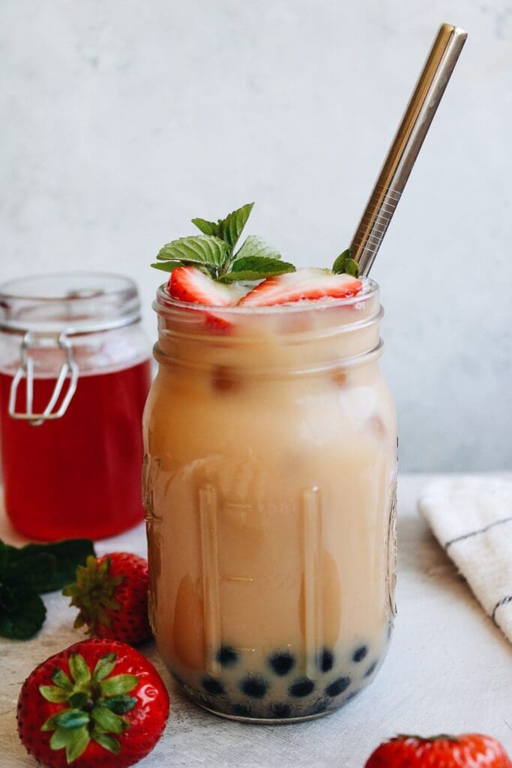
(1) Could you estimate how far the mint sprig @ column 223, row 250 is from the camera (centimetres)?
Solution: 43.9
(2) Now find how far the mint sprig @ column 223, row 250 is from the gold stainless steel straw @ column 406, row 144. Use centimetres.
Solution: 6.6
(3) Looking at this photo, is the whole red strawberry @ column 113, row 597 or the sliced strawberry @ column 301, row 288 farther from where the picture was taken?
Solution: whole red strawberry
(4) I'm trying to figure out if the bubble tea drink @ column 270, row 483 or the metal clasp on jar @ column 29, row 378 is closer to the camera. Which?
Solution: bubble tea drink
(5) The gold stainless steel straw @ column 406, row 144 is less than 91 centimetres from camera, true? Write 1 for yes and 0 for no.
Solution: 1
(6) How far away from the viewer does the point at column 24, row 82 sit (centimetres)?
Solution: 63.9
